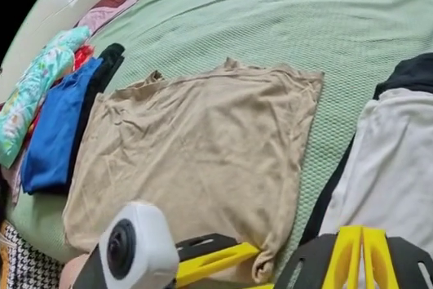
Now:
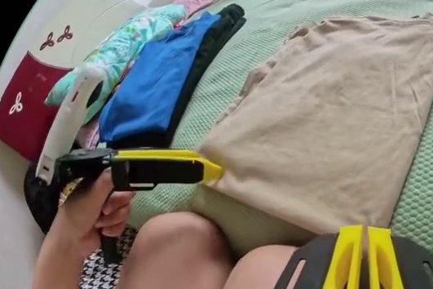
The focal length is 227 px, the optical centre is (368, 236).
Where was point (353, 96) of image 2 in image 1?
[175, 155]
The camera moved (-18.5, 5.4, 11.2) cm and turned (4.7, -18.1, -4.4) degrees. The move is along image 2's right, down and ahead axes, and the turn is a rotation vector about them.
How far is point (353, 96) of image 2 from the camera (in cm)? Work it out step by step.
Match in image 1: (175, 155)
Lens distortion: too large to triangulate
Depth ≈ 26.2 cm
